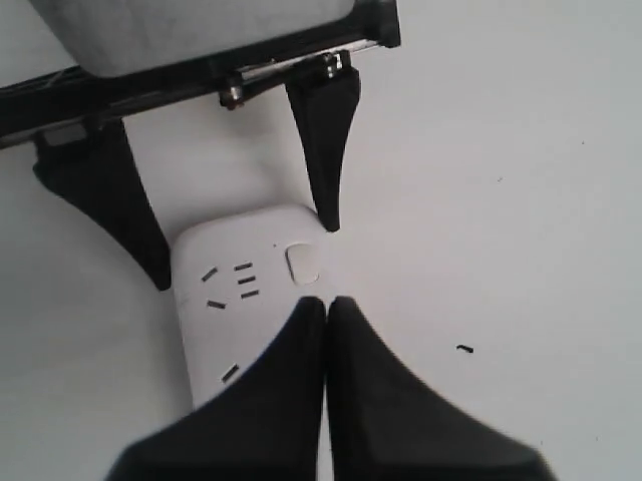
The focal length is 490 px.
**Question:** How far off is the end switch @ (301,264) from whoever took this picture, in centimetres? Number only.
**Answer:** 22.0

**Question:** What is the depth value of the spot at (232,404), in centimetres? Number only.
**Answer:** 6.9

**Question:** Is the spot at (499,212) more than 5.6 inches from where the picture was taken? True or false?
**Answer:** true

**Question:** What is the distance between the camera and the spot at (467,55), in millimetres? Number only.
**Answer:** 318

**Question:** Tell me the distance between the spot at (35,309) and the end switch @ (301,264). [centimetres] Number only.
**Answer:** 12.3

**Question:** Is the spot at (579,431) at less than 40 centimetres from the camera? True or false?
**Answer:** true

